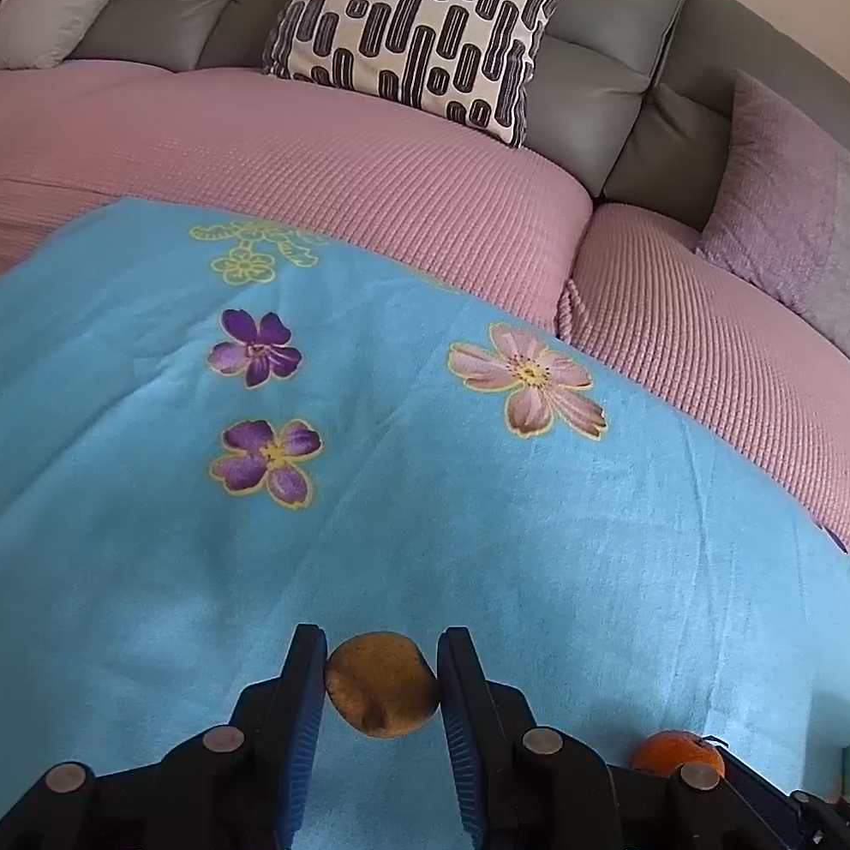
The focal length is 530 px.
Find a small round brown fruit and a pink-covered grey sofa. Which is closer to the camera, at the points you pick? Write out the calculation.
Small round brown fruit: at (382, 685), depth ≈ 10.9 cm
Pink-covered grey sofa: at (282, 147), depth ≈ 38.8 cm
Depths: 10.9 < 38.8
Closer to the camera: small round brown fruit
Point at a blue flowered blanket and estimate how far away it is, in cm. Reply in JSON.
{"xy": [282, 550], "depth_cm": 17.4}
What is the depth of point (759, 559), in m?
0.226
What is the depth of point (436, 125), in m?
0.519
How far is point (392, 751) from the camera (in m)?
0.146
